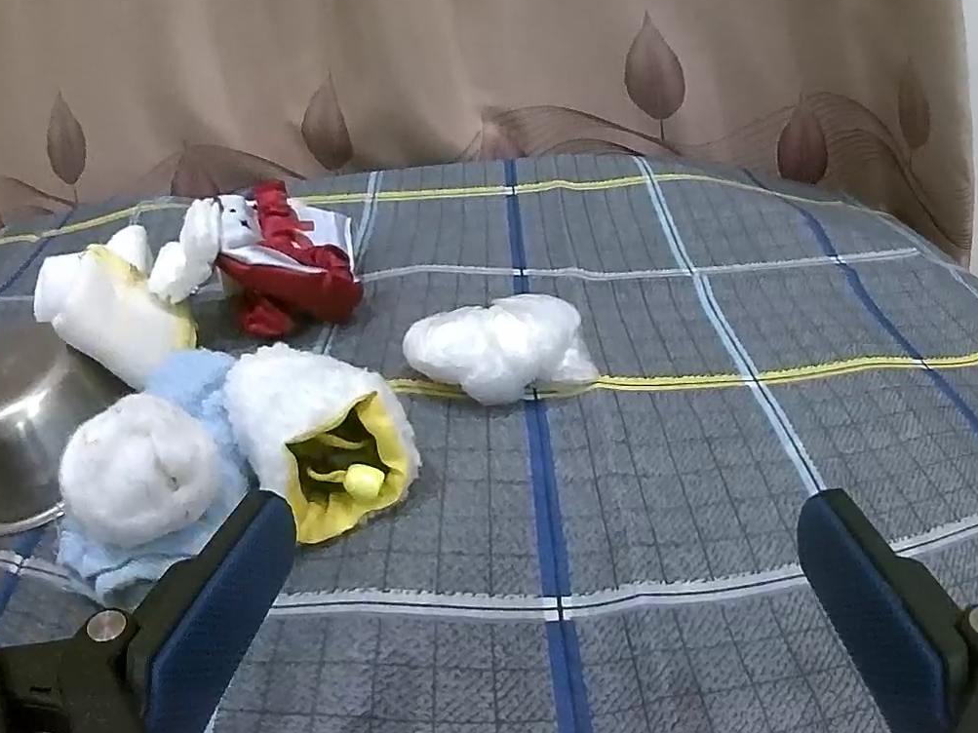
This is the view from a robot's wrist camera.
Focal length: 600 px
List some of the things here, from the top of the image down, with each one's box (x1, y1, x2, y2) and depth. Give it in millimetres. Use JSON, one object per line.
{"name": "red white plush toy", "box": [149, 181, 362, 339], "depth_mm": 266}
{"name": "white yellow plush toy", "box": [33, 224, 197, 389], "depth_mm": 215}
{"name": "white plastic bag", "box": [403, 294, 600, 405], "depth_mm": 232}
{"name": "light blue plush toy", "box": [59, 350, 248, 607], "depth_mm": 128}

